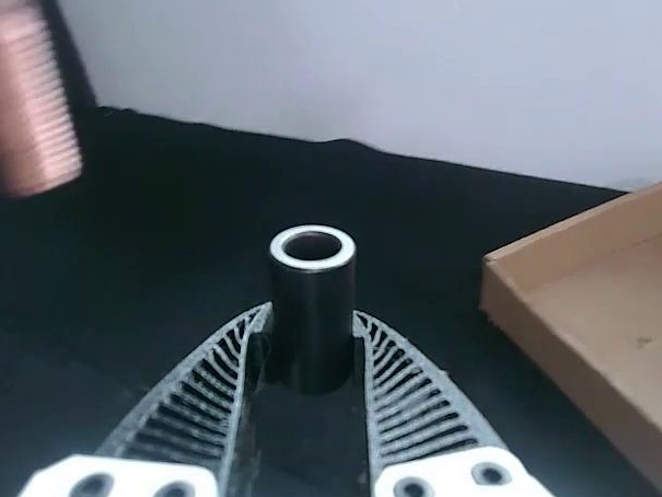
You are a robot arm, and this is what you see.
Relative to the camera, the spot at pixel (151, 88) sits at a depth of 0.601 m.
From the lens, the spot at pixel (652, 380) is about 0.265 m away.
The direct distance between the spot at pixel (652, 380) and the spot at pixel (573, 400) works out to 0.042 m.
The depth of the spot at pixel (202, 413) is 0.097 m.
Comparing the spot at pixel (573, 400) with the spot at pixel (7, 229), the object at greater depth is the spot at pixel (7, 229).
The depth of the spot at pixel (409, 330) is 0.326 m.
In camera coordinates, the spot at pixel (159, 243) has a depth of 0.438 m.
